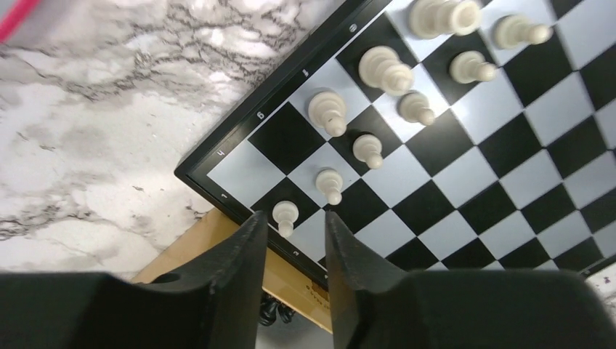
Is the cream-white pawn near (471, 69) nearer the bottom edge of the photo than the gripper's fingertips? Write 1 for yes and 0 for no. 0
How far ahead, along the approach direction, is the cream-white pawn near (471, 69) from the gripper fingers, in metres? 0.060
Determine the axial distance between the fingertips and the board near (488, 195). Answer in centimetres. 4.0
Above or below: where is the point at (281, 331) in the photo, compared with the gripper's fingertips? below
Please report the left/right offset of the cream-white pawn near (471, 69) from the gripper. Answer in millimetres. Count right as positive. 89
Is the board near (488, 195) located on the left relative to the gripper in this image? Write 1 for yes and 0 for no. 0
